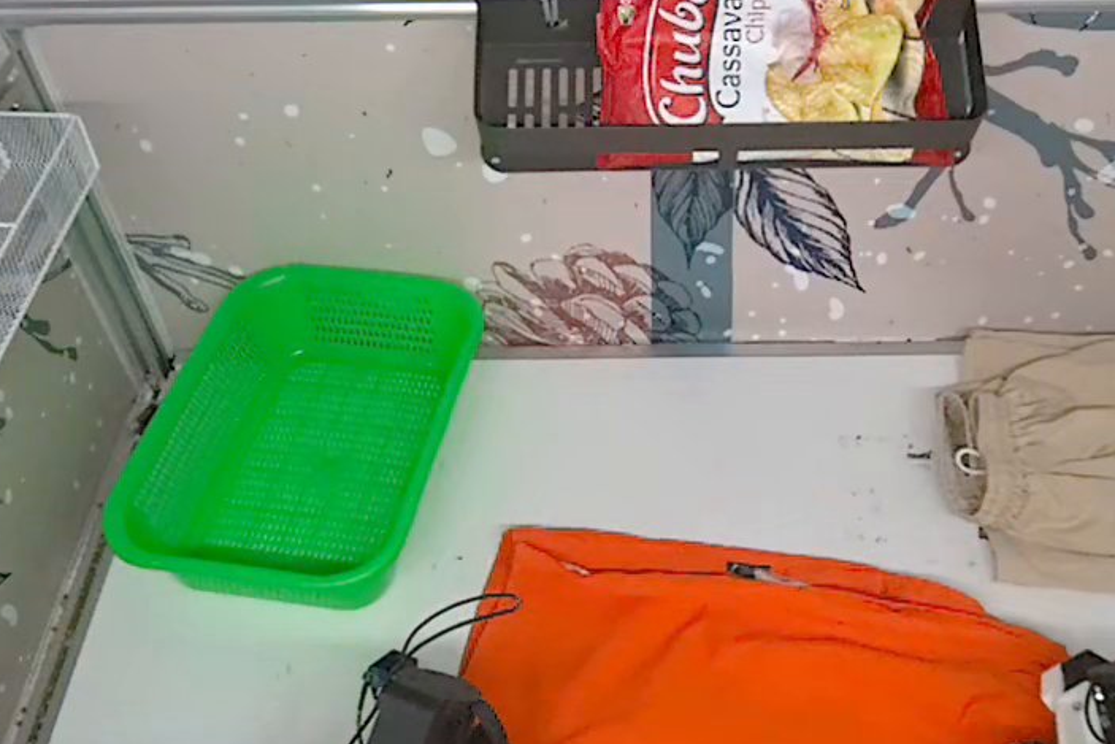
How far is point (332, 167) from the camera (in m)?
1.118
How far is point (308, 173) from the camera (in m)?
1.120
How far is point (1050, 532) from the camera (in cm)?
105.4
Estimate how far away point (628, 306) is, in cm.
124.4
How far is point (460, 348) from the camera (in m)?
1.112
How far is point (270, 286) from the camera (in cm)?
117.8
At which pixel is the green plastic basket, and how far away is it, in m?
(297, 454), 1.150 m
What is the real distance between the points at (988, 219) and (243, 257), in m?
0.761
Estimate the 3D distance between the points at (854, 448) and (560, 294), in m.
0.350
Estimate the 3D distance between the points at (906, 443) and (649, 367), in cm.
29.0
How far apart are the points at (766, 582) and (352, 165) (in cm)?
55.7
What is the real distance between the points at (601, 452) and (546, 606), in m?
0.186
